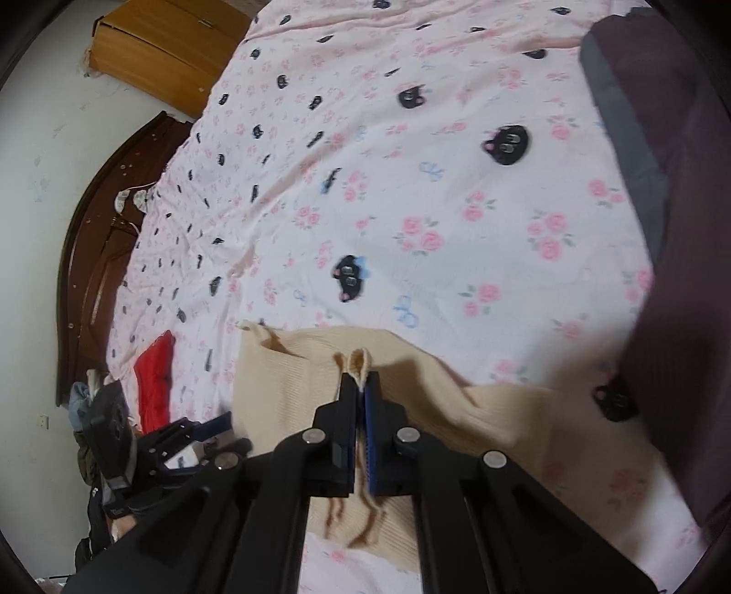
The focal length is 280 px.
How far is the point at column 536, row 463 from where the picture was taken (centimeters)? 8.9 cm
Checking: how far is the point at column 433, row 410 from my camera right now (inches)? 4.9 in
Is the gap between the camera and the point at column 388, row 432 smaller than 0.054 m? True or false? false
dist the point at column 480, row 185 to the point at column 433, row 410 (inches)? 5.2 in
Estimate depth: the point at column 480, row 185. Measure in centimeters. 15.0 cm
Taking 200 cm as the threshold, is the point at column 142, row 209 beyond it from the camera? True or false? false
